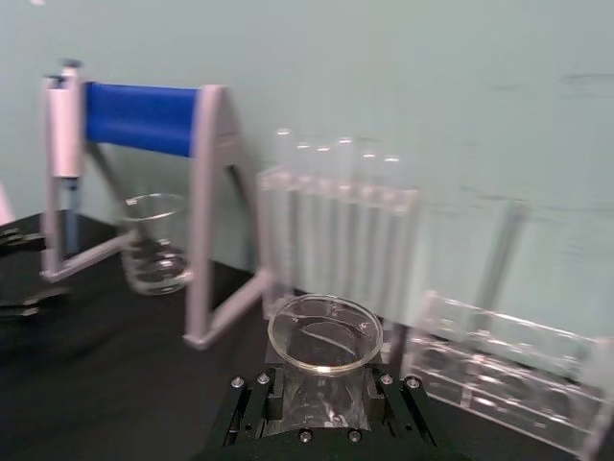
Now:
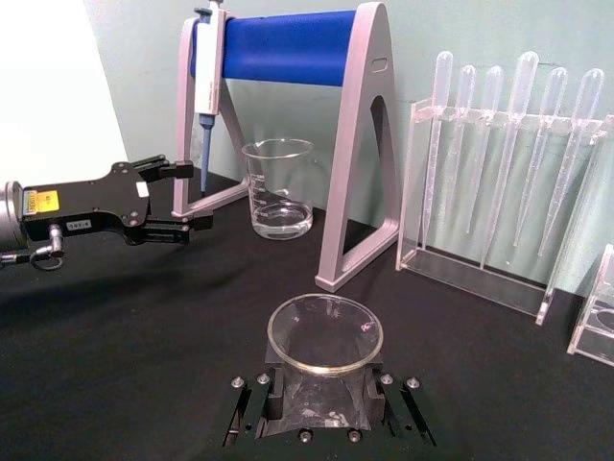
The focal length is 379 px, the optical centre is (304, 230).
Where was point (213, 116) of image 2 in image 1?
[75, 178]
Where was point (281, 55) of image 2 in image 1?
[139, 124]
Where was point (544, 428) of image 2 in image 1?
out of view
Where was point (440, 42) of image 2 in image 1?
[287, 115]
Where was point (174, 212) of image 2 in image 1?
[46, 272]
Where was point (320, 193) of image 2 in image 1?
hidden
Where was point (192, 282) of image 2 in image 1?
[54, 353]
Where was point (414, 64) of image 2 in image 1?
[268, 132]
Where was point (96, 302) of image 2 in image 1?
out of view
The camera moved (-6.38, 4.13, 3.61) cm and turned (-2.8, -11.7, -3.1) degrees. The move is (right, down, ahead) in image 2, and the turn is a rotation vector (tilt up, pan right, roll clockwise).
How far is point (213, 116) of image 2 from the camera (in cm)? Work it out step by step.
Same point in image 1: (75, 178)
Lens distortion: small
Without the rotation = (75, 178) rotated by (2.8, 11.7, 3.1) degrees = (172, 155)
Shift in x = 172 - 213 = -41 px
Pixels from centre = 172 - 304 = -132 px
Depth = (focal length * move right - pixels from centre * move ahead) / shift = (379 * (-6.38) - (-132) * 3.61) / (-41) = (-2418.02 - (-476.52)) / (-41) = -1941.5 / (-41) = 47.4 cm
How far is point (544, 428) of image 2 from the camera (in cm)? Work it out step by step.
Same point in image 1: out of view, so can't triangulate
Estimated depth ~ 26.1 cm
